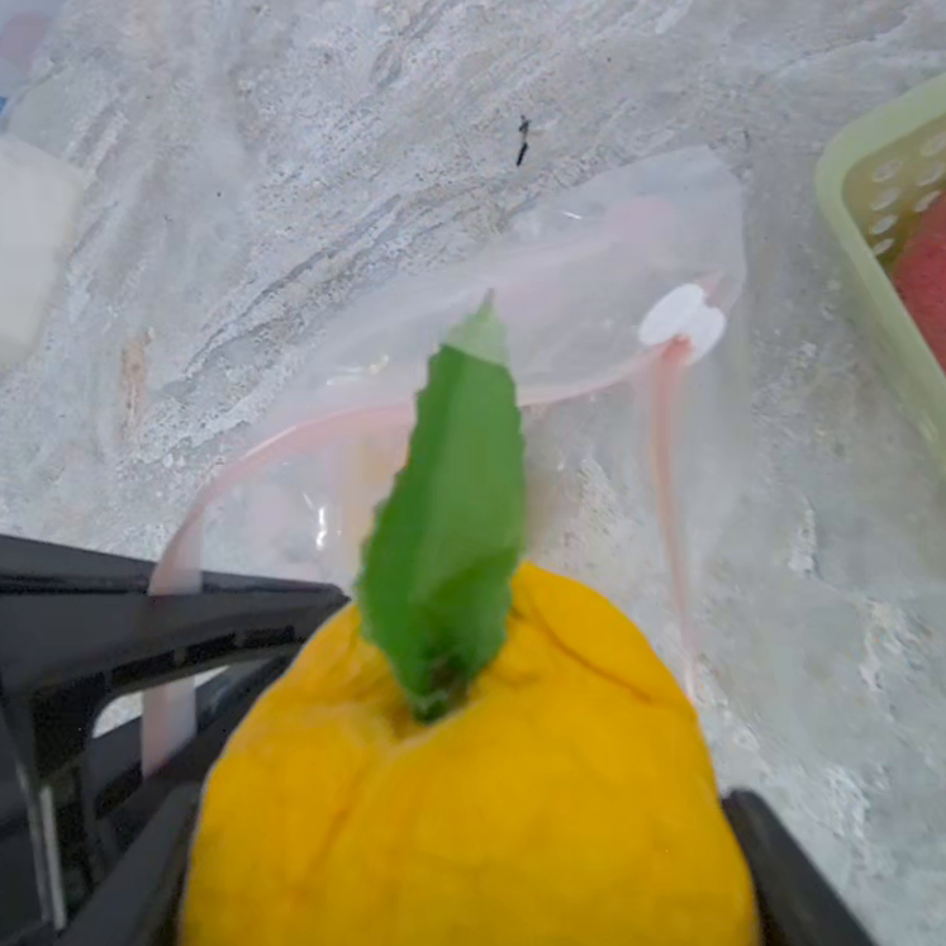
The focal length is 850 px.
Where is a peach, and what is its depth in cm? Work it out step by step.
Pixel: (473, 819)
Edges: (195, 838), (736, 838)
Size in pixels = 736 - 195 = 541 px
Physical size ~ 4.9 cm
Distance = focal length * physical size / size in pixels = 850 * 4.9 / 541 = 7.7 cm
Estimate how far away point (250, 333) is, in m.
0.407
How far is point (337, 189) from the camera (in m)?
0.413
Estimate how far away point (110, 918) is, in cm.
7.5
